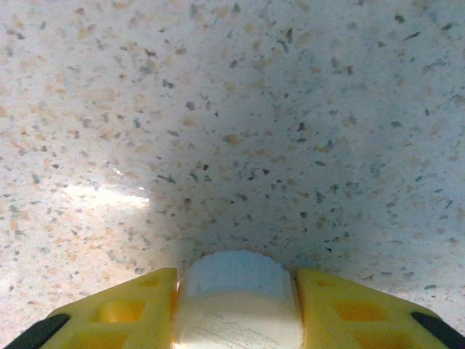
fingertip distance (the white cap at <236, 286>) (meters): 0.017
